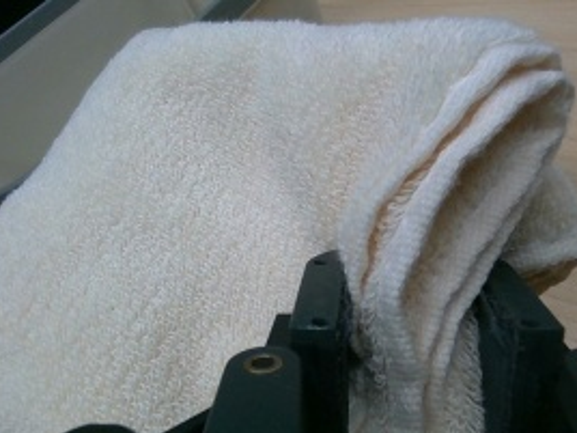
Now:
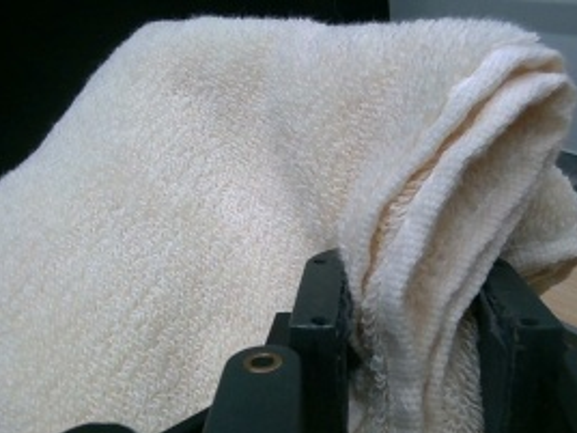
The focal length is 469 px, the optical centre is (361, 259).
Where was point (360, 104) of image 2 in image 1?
moved
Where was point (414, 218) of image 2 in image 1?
moved
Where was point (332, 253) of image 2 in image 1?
moved
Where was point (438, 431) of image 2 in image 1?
moved
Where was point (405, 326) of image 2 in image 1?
moved
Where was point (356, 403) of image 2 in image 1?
moved
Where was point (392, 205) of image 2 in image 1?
moved
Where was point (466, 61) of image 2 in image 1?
moved
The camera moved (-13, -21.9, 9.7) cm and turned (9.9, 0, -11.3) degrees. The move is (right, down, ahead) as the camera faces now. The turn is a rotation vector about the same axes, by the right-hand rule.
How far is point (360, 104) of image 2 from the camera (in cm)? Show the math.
Match in image 1: it moved, so can't triangulate
Estimated depth ≈ 9.1 cm
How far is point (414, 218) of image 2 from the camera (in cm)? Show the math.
Match in image 1: it moved, so can't triangulate
Estimated depth ≈ 7.8 cm
